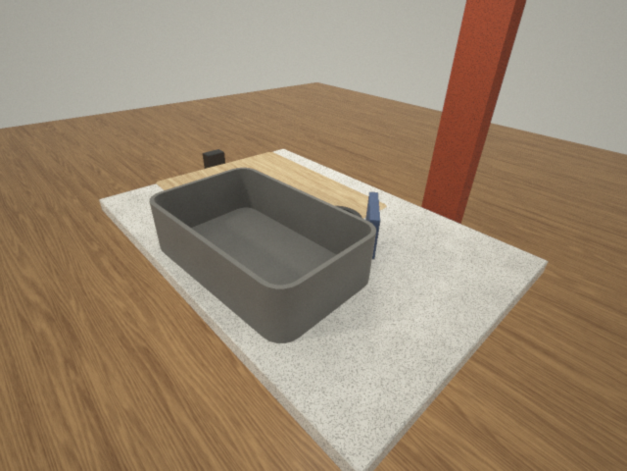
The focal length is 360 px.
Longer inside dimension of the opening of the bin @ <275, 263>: 33.4cm
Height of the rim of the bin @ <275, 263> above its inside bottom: 9.0cm
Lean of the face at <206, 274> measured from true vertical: 0 deg
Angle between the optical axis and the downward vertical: 57 deg
